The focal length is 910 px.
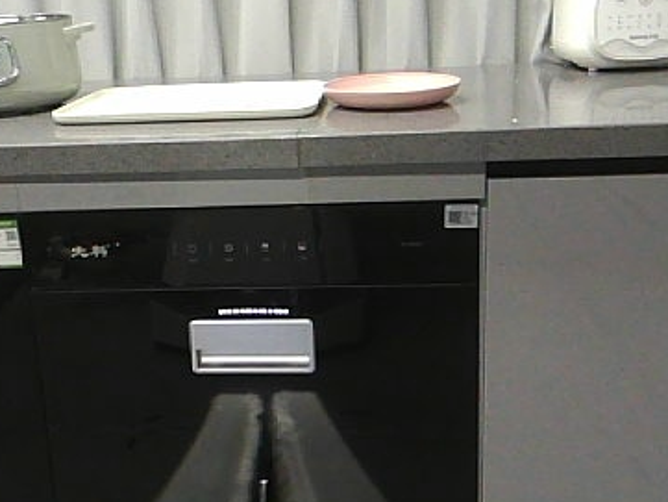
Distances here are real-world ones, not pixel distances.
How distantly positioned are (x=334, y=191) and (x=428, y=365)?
0.874 ft

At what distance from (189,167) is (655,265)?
0.58 m

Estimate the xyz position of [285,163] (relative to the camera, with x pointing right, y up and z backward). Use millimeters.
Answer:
(-59, 106, -1117)

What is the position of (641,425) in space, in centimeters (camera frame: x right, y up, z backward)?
(39.4, -22.5, -122.8)

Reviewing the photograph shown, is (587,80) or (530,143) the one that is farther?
(587,80)

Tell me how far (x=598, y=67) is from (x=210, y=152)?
0.73 metres

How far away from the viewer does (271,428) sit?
10.5cm

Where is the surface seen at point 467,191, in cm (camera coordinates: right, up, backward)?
(16.2, 7.2, -113.8)

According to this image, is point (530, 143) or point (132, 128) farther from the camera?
point (132, 128)

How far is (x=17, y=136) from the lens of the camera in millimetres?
1182

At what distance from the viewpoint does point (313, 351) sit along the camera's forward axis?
121.5cm

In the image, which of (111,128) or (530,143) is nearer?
(530,143)

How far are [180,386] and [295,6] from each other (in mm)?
801

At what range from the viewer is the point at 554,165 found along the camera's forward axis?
3.678ft

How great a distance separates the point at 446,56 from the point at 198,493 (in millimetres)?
1692

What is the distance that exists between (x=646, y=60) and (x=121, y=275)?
895 mm

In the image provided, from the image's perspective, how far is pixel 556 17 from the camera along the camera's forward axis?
1.60 m

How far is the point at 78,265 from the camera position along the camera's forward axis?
1185 millimetres

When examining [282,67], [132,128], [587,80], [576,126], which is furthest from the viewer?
[282,67]

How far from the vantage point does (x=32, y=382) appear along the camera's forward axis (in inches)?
48.76

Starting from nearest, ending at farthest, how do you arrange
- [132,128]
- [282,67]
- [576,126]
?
[576,126] → [132,128] → [282,67]

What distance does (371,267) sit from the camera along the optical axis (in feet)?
3.85

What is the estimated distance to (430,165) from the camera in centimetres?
112.5
